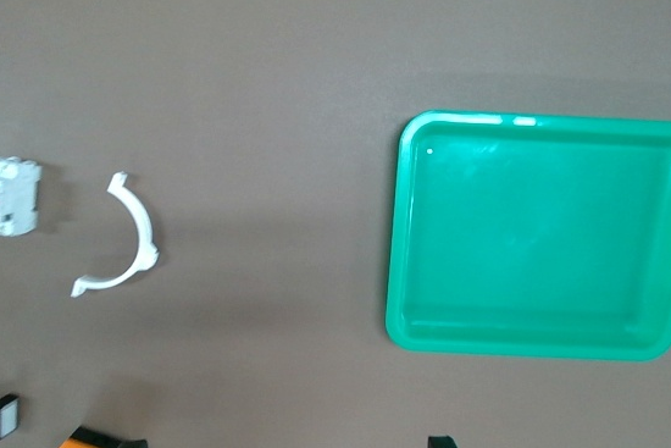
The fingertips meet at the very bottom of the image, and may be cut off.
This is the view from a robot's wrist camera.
Euclidean distance to the large white arc bracket from fingertips (inches) ... 16.5
